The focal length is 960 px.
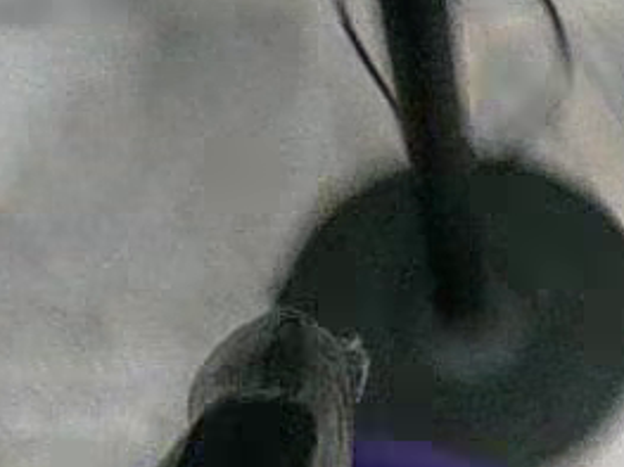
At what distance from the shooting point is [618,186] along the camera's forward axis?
0.772m

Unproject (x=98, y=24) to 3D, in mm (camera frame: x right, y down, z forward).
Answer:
(-193, -189, 936)

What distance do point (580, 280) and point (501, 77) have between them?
0.212m

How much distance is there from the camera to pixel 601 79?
2.682 feet

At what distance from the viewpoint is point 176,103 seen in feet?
2.907

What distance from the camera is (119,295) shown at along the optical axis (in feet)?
2.684

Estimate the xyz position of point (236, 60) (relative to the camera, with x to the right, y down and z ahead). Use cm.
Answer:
(-6.6, -15.2, 89.4)

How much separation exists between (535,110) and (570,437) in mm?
290

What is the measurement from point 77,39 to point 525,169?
1.421 feet

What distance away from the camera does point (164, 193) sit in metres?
0.851

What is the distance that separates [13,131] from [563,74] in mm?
487

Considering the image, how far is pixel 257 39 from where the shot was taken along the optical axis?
2.949 feet

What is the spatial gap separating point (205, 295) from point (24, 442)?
7.08 inches

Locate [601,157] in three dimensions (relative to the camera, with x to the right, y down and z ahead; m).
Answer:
(0.239, -0.063, 0.786)

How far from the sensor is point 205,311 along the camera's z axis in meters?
0.797

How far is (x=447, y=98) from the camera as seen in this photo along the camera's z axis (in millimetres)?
501

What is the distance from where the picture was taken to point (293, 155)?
84.3 cm

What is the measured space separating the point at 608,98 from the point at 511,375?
0.266 metres
